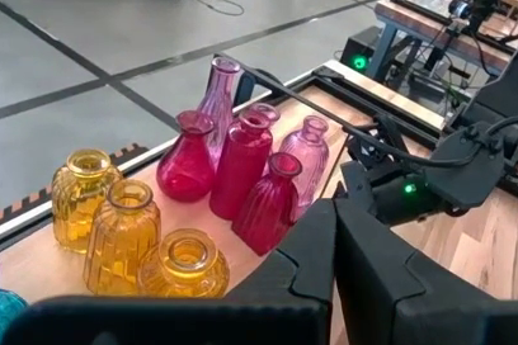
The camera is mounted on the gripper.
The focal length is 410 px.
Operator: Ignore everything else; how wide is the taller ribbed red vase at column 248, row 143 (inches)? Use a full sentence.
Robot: To grasp the taller ribbed red vase at column 248, row 143, the gripper must open about 1.9in.
